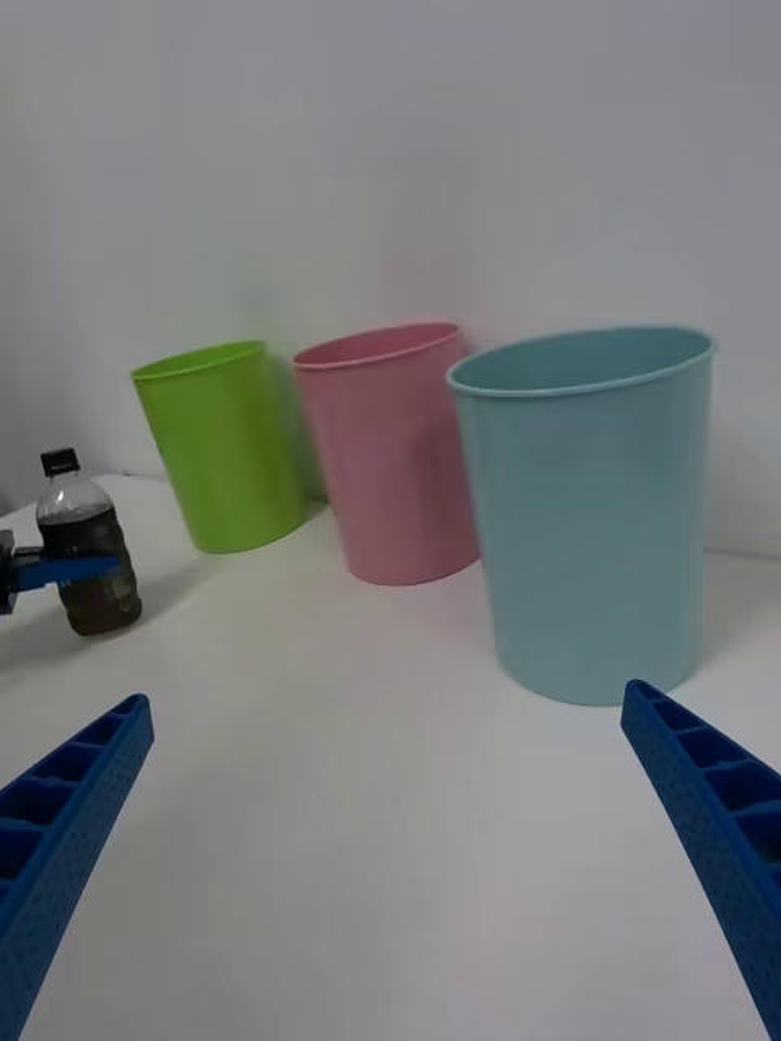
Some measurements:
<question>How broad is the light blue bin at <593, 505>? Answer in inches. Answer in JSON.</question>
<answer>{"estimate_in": 5.2}</answer>
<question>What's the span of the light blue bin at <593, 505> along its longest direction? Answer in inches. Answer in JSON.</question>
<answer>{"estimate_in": 10.3}</answer>
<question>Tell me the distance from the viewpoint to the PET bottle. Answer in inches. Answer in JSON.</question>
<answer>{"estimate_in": 23.0}</answer>
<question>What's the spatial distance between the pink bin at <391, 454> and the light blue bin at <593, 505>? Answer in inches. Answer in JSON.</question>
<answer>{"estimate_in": 8.6}</answer>
